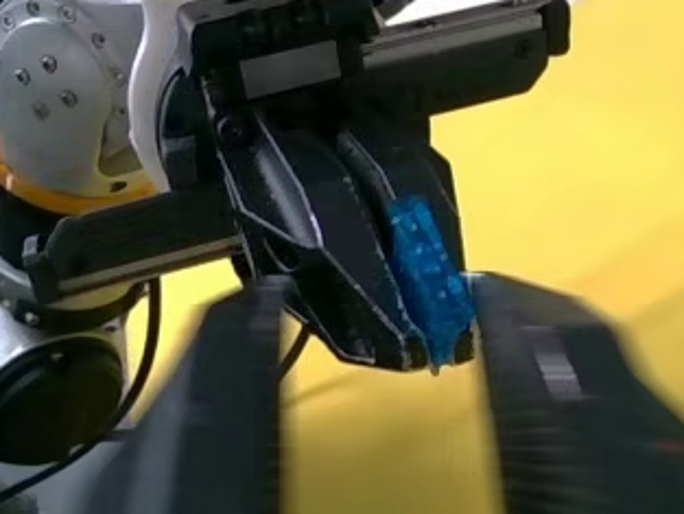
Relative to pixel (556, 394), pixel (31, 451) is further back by 10.7 inches.
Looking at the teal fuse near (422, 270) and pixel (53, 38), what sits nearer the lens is the teal fuse near (422, 270).
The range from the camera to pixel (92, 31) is 9.9 inches.
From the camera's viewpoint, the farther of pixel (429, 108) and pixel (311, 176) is pixel (429, 108).
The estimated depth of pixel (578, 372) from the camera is 3.0 inches.
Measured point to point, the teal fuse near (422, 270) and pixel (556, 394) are 1.4 inches apart.
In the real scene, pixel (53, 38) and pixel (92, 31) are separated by 0.5 inches, point to point.
